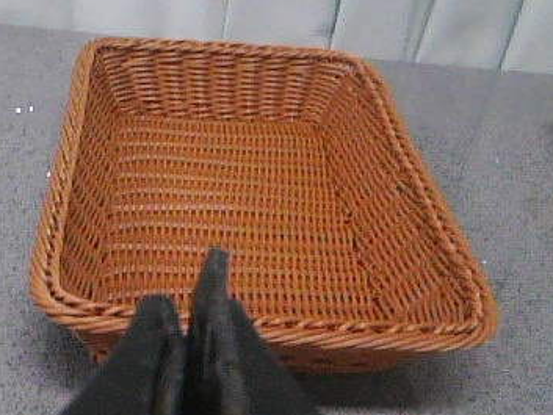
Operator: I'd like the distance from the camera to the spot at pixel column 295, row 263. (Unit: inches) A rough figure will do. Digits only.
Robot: 20
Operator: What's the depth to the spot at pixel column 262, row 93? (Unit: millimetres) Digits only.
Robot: 648
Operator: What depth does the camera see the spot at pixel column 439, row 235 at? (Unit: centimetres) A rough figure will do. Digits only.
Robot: 47
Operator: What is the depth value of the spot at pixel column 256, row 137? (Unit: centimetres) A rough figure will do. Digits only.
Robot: 63
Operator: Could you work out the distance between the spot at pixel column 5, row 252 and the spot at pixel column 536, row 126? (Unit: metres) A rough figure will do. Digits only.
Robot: 0.51
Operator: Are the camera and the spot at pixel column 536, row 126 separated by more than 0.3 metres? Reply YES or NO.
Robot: YES
